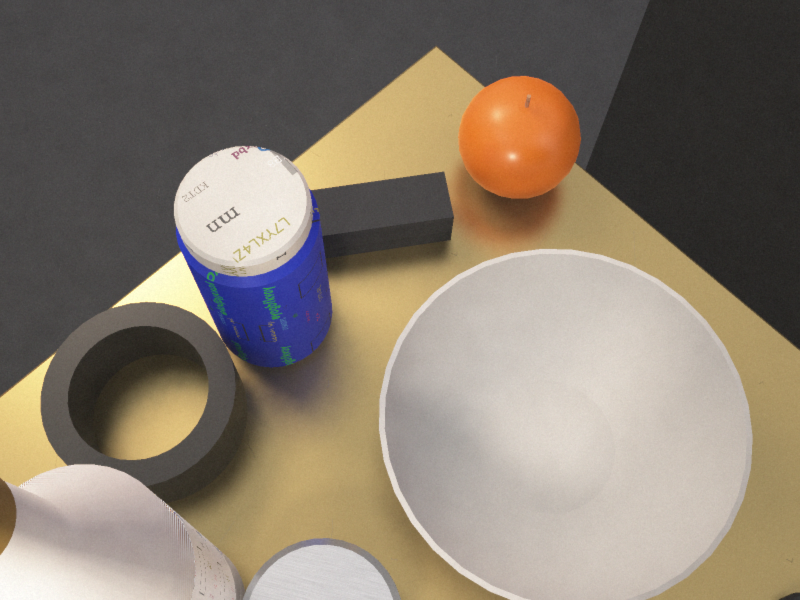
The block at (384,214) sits 575 mm from the camera.
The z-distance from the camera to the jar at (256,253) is 439 mm.
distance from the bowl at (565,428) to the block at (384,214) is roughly 167 mm
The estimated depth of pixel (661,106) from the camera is 1087 mm.
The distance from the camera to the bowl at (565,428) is 554 mm.
